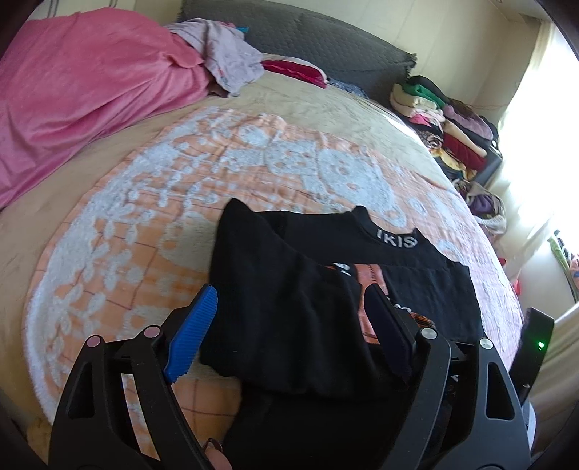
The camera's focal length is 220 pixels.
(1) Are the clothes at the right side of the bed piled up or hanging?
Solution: Piled up
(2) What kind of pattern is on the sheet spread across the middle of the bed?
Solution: A floral print
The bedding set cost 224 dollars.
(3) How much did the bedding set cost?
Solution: The bedding set cost 224 dollars.
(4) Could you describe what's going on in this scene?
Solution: A dark garment lies on a patterned sheet spread over a bed, with black and blue gripper parts reaching in from the bottom of the view. A pink cloth and a few other fabrics lie toward the far side of the bed. A pile of assorted clothes is stacked at the right, near a pale curtain.
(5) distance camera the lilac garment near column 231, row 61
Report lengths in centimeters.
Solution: 63.9
